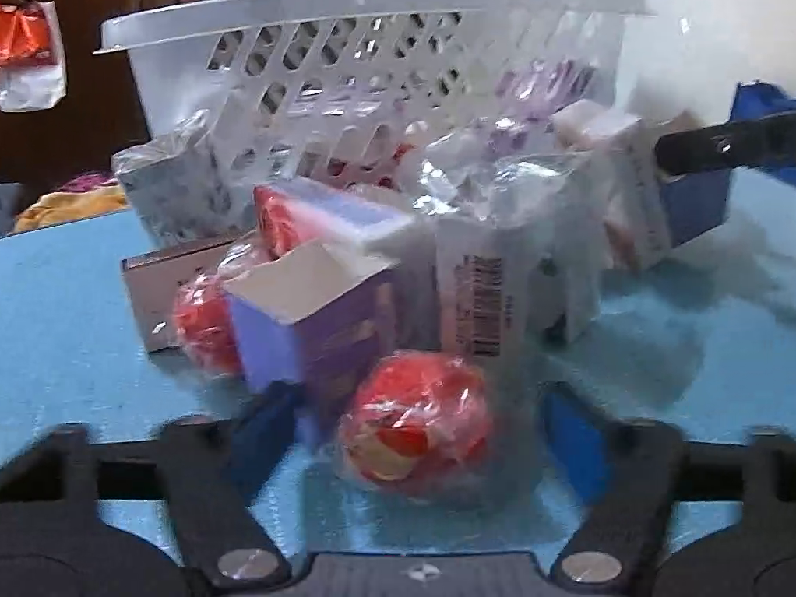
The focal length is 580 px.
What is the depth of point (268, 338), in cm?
15.1
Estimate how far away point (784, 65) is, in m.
0.690
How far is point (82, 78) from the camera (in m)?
1.958
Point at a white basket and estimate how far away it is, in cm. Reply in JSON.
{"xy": [381, 57], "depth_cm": 24.7}
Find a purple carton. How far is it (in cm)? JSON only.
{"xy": [316, 314], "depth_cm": 14.6}
